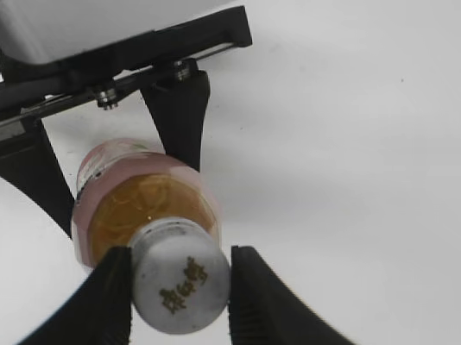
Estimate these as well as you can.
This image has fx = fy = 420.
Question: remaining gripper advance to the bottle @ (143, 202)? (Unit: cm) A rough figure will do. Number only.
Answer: 4

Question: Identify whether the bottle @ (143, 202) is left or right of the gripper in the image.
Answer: left

